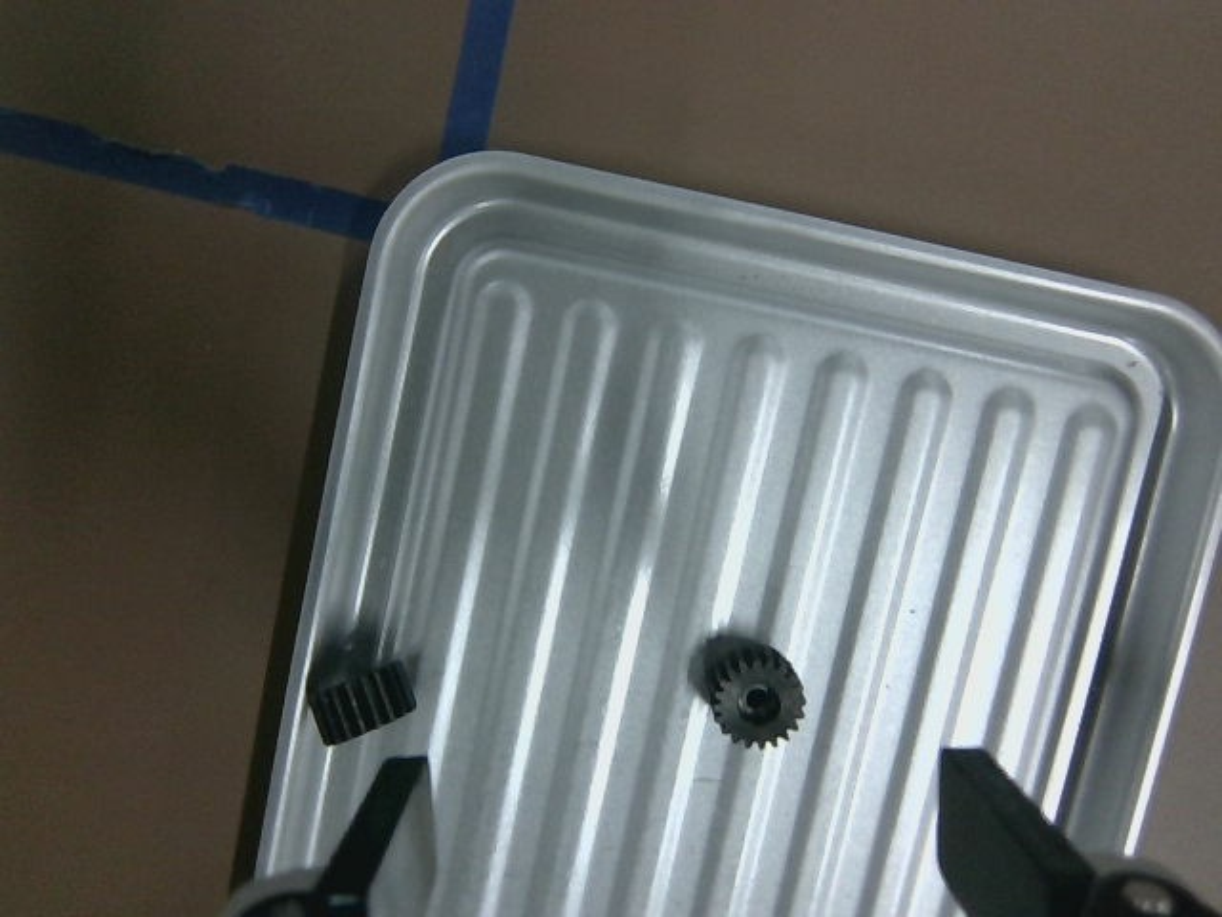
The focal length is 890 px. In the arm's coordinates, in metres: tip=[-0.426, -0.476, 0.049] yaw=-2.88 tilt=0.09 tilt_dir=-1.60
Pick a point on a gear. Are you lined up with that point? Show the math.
Gear: at (757, 698)
Going straight down, the gripper lands at: (658, 688)
Error right in the image ≈ 0.023 m
Error up in the image ≈ -0.001 m
Image right, in the arm's axes = (cos(yaw), sin(yaw)) = (cos(-2.88), sin(-2.88)) = (-0.966, -0.259)
Image up, in the arm's axes = (-sin(yaw), cos(yaw)) = (0.259, -0.966)
Move = error right × image right + error up × image up = 0.023 × (-0.966, -0.259) + (-0.001) × (0.259, -0.966) = (-0.022, -0.005) m
Target = tip + move = (-0.426, -0.476) + (-0.022, -0.005) = (-0.448, -0.481) m
Length of the move = √((-0.022)² + (-0.005)²) = 0.023 m
Lined up (within 0.02 m)? 0.023 ≥ 0.02, so no
